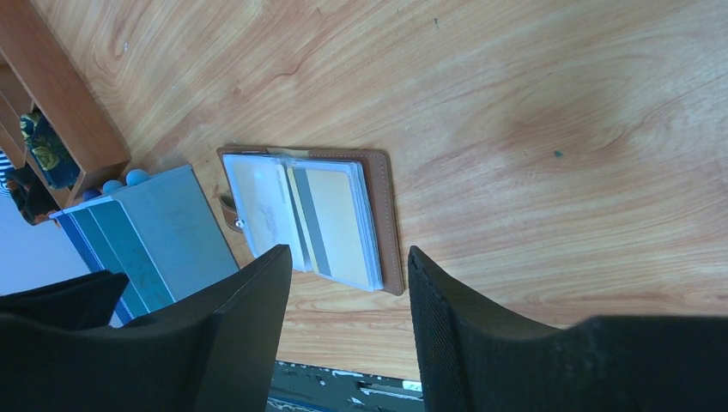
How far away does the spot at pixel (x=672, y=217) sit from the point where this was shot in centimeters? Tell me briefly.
The spot at pixel (x=672, y=217) sits about 14.9cm away.
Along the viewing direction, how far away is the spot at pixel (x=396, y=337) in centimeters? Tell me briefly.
Its depth is about 28.5cm.
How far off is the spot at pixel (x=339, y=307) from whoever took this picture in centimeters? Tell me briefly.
Maybe 31.0cm.
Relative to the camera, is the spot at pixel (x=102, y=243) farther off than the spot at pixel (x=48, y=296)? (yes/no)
yes
